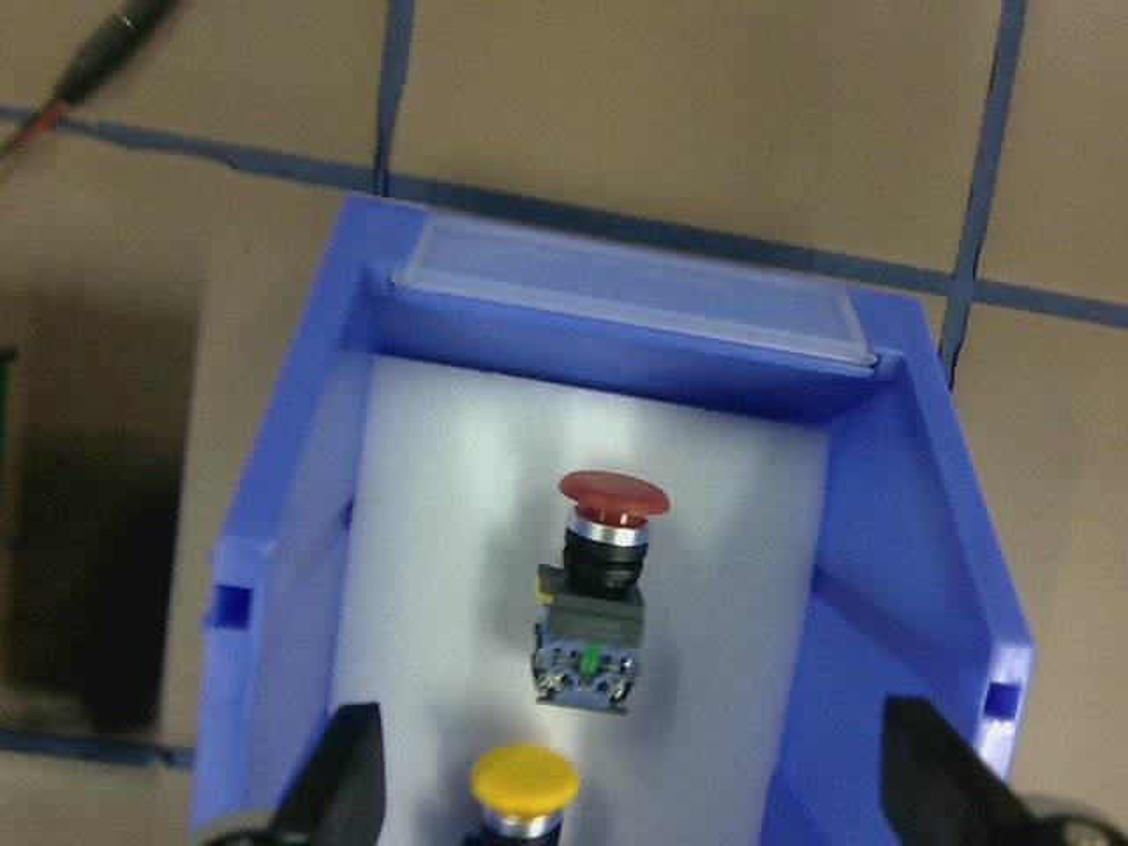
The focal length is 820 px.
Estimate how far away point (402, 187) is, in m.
0.316
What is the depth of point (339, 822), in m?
0.119
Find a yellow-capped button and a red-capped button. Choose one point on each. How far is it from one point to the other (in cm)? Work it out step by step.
Yellow-capped button: pixel (519, 779), depth: about 28.5 cm
Red-capped button: pixel (608, 497), depth: about 27.0 cm
Difference in the image plane: about 10.4 cm
Depth difference = 28.5 - 27.0 = 1.5 cm
Total distance = sqrt(difference in the image plane^2 + depth difference^2) = sqrt(10.4^2 + 1.5^2) = 10.5 cm
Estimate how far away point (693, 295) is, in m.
0.270
